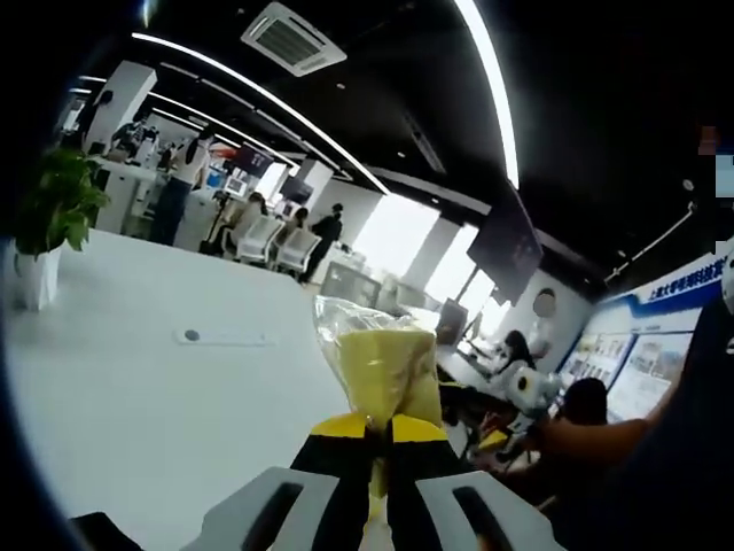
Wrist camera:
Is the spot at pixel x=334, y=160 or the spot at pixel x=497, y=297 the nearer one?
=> The spot at pixel x=497, y=297
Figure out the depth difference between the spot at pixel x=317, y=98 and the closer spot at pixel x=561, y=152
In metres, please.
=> 1.15 m
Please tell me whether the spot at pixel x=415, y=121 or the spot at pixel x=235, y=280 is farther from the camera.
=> The spot at pixel x=415, y=121
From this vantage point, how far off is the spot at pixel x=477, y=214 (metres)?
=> 4.28 m
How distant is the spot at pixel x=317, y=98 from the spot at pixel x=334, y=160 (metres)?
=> 2.44 m
